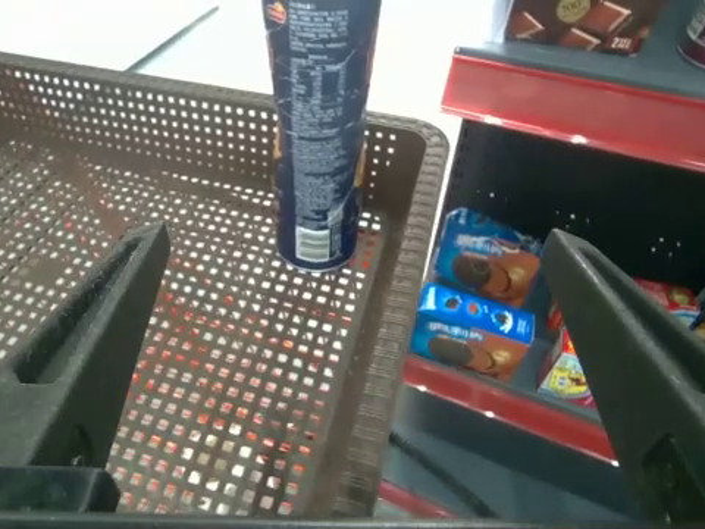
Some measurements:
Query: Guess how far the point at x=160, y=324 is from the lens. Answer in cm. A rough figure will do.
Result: about 33 centimetres
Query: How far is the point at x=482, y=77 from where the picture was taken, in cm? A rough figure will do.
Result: about 34 centimetres
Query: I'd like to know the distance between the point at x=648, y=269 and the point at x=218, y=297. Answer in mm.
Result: about 609 millimetres
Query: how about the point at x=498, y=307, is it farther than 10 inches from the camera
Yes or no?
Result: yes
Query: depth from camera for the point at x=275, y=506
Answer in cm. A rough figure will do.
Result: about 26 centimetres
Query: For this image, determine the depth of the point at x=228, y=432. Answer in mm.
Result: about 288 millimetres
